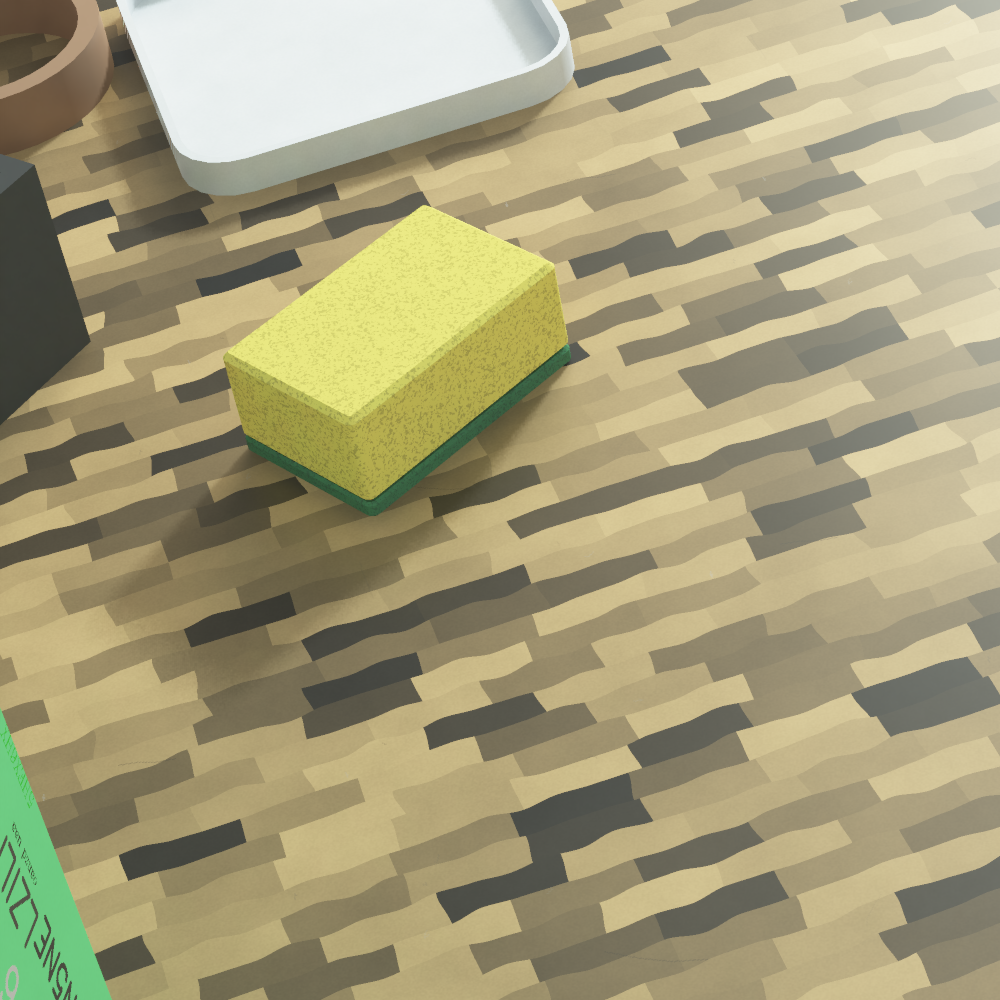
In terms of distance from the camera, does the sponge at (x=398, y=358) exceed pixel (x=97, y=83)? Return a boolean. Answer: False
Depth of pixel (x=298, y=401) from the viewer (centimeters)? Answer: From where the picture was taken, pixel (x=298, y=401) is about 95.1cm away.
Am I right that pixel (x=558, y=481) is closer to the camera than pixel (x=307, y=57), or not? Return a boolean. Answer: True
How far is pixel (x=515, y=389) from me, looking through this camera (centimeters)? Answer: Relative to the camera, pixel (x=515, y=389) sits at a depth of 99.0cm.
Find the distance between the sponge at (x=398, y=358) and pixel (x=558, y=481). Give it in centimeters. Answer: The direct distance between the sponge at (x=398, y=358) and pixel (x=558, y=481) works out to 6.3cm.
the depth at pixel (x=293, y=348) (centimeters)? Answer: In this image, the depth of pixel (x=293, y=348) is roughly 96.7cm.
